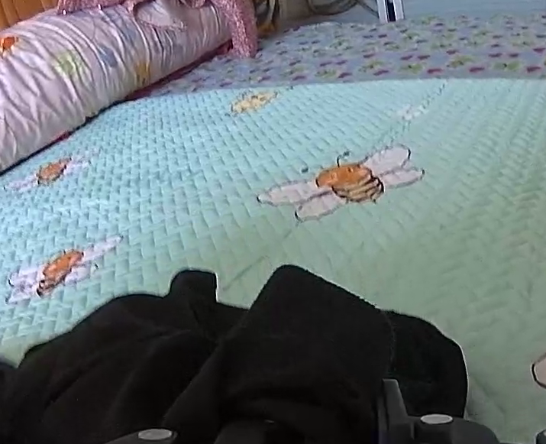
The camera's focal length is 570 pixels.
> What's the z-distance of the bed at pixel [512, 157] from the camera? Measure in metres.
about 0.583 m
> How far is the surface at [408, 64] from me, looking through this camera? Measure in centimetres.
about 105.9 cm
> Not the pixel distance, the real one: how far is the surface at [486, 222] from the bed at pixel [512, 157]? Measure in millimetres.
about 150 mm
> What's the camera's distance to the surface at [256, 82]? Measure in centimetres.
about 116.9 cm
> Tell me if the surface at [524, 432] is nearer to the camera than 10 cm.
no
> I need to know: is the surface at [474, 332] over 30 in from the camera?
no
